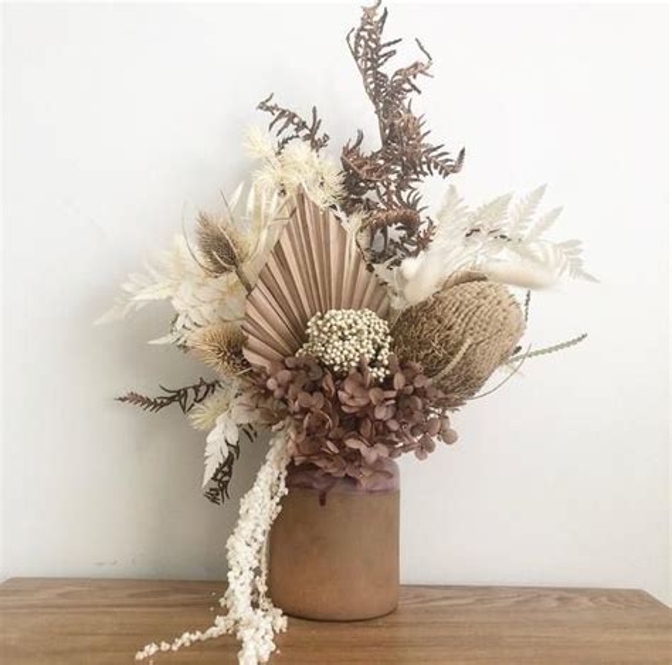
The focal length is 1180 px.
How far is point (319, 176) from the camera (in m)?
1.208
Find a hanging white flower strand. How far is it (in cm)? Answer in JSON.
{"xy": [248, 569], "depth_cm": 107.9}
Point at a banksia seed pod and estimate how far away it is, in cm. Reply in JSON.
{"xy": [460, 335], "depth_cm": 109.3}
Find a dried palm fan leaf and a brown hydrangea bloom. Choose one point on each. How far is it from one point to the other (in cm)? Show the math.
Dried palm fan leaf: at (306, 284), depth ≈ 113.1 cm
Brown hydrangea bloom: at (355, 416), depth ≈ 110.2 cm
Offset across the image ≈ 13.2 cm
Depth offset = 113.1 − 110.2 = 2.9 cm
Distance = √(offset across the image² + depth offset²) = √(13.2² + 2.9²) = 13.5 cm
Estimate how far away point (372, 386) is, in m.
1.097
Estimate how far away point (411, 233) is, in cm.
123.0
